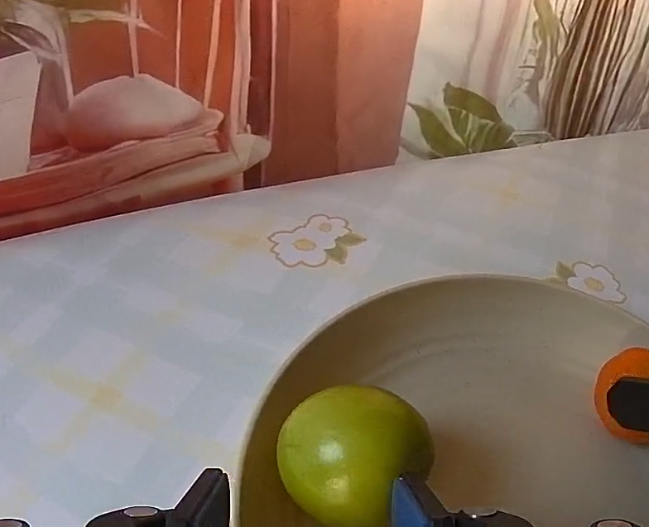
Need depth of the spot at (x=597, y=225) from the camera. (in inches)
It's 13.0 inches away.
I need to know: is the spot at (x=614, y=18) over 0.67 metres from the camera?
No
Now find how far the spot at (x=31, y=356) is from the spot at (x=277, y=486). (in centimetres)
It comes to 12.7 centimetres.
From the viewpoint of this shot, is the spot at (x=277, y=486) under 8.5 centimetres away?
No
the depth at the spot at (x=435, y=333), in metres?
Maybe 0.241 metres.
